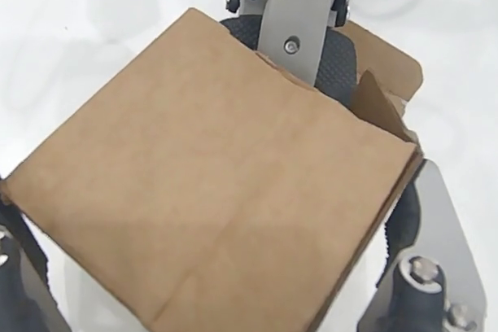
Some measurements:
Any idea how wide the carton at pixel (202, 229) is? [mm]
82 mm.

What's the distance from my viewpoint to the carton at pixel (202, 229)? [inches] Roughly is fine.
4 in.

